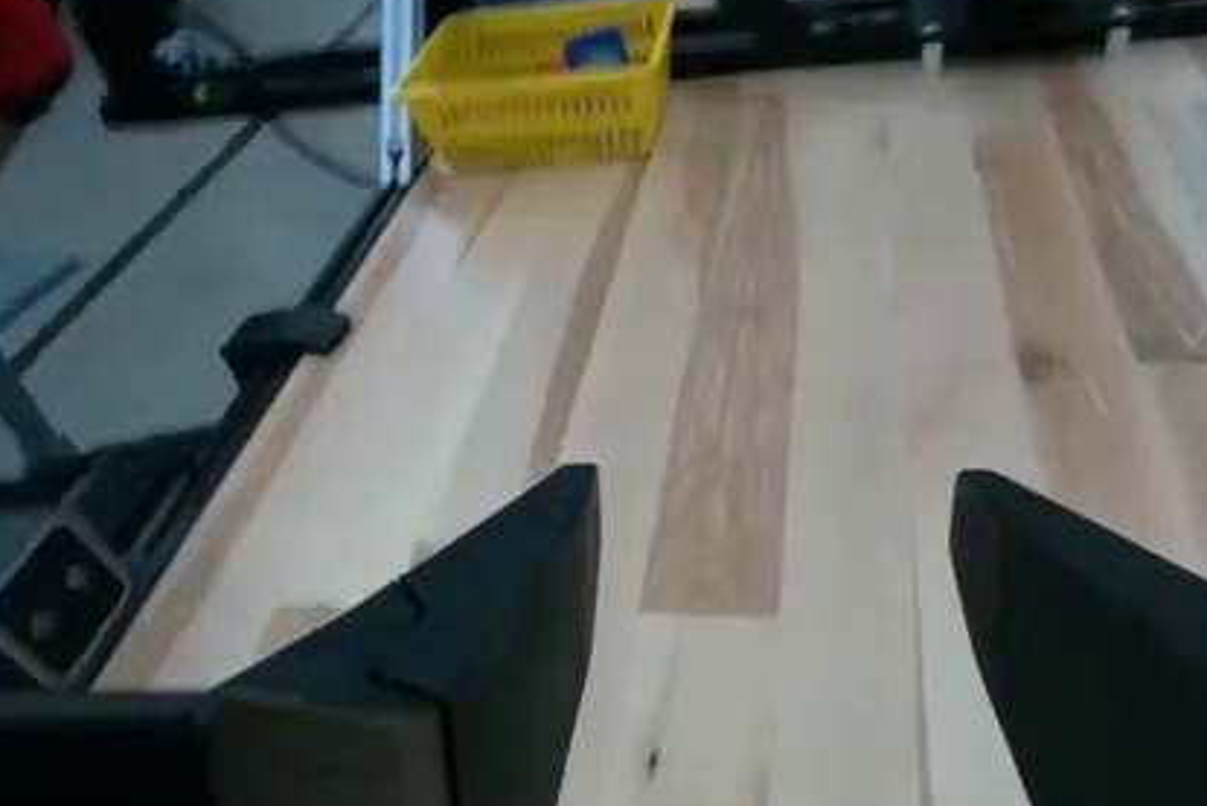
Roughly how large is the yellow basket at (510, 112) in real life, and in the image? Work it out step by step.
Real span ≈ 15.0 cm
Opposite edges: (399, 95), (666, 76)
Apparent span = sqrt((666 - 399)^2 + (95 - 76)^2) = 268 px
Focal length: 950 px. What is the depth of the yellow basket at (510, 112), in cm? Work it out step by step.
Distance = focal length * real span / apparent span = 950 * 15.0 / 268 = 53.2 cm
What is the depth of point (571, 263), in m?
0.47
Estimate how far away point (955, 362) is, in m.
0.37
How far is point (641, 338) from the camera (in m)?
0.41
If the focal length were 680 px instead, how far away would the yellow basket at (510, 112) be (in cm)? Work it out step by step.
Distance = focal length * real span / apparent span = 680 * 15.0 / 268 = 38.1 cm
